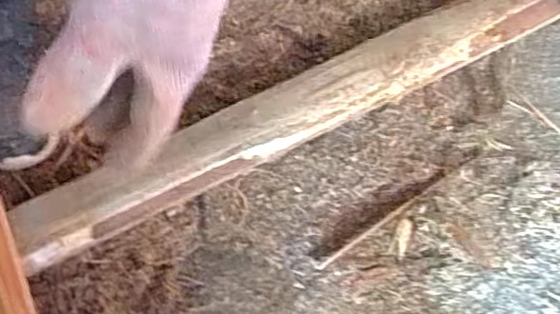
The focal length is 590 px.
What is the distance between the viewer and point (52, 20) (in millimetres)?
604

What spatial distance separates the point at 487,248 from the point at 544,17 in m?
0.238

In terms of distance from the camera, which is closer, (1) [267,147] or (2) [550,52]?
(1) [267,147]

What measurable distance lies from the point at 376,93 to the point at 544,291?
227 mm

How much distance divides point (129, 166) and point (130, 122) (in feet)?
0.087

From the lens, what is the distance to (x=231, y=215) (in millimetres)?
540

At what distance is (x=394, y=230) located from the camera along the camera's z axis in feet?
1.728

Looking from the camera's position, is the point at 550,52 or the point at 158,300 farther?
the point at 550,52

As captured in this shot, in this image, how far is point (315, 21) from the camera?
606 millimetres

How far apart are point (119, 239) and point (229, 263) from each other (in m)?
0.100

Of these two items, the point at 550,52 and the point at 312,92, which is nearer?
the point at 312,92

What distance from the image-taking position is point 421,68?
547mm

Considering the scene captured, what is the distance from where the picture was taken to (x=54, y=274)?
0.514 meters

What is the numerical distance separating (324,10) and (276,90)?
0.121m

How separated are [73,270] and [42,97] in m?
0.297

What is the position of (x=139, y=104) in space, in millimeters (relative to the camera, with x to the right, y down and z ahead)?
(-75, -28, 313)

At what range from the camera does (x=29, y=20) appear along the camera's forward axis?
1.762 ft

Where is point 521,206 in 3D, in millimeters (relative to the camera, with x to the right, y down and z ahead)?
(220, 45, 533)

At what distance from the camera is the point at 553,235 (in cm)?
52.7

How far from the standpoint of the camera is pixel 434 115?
567mm

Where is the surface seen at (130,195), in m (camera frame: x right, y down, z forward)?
(-0.124, 0.032, 0.486)
